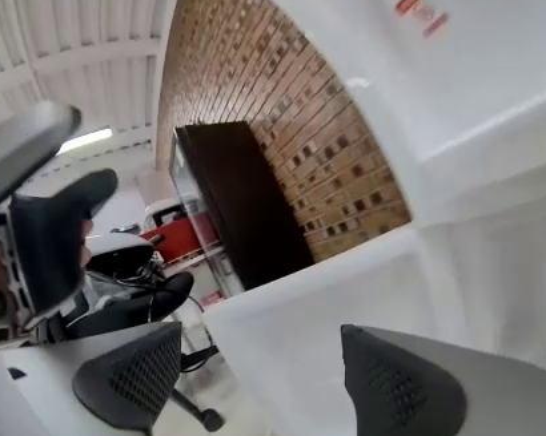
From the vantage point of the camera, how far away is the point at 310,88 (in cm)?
71.1

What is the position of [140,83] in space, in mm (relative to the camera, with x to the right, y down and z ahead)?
(-1722, -1800, 2060)

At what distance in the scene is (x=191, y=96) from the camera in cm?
143.6

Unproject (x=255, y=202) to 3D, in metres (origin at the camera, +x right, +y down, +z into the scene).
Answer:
(-0.082, -0.070, 0.908)

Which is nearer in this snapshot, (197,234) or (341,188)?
(341,188)

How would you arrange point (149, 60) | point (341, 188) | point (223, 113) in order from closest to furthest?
1. point (341, 188)
2. point (223, 113)
3. point (149, 60)

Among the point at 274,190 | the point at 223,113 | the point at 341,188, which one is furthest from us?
the point at 223,113

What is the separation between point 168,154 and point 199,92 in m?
1.423

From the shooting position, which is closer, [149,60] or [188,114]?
[188,114]

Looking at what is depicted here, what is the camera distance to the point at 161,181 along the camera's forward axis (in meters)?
3.351

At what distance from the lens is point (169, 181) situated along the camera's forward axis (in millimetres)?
2864

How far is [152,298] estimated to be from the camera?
1.620 ft

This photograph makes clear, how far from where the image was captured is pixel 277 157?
3.258ft

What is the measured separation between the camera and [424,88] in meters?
0.131

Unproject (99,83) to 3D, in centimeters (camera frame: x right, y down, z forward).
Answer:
(-205.1, -164.2, 166.2)

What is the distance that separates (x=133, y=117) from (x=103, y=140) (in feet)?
2.091

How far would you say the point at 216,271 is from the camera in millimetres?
1006

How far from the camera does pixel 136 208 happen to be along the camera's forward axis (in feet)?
11.094

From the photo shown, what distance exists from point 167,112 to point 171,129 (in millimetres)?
207

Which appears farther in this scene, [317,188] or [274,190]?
[274,190]

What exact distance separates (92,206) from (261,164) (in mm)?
910

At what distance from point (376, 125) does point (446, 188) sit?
0.263 ft

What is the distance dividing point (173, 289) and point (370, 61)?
0.774 m
